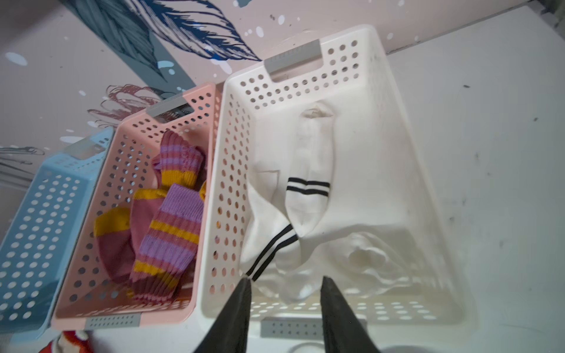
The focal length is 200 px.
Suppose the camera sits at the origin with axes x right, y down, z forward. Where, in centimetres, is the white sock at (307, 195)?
[3.0, 2.5, 25.0]
